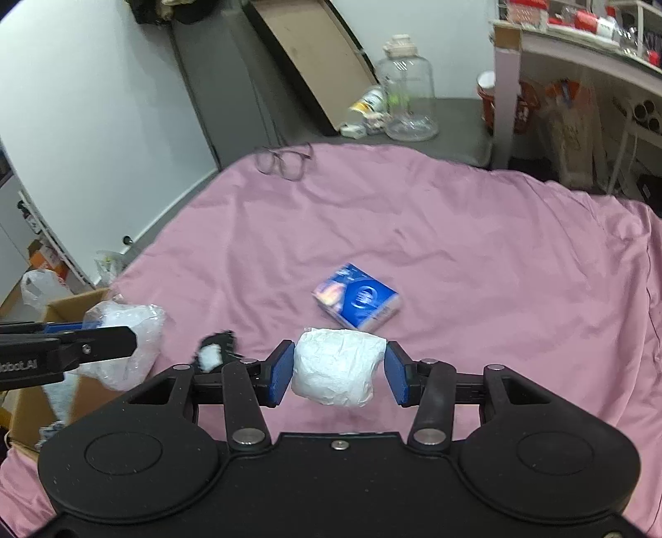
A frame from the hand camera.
further back: the spot at pixel (400, 13) or the spot at pixel (150, 110):
The spot at pixel (150, 110)
distance from camera to the spot at pixel (488, 508):
0.035 m
depth at the spot at pixel (223, 114):
1.277 m
the spot at pixel (113, 87)/the spot at pixel (146, 365) farther from lens:
The spot at pixel (113, 87)
range to the spot at pixel (419, 219):
0.365 m
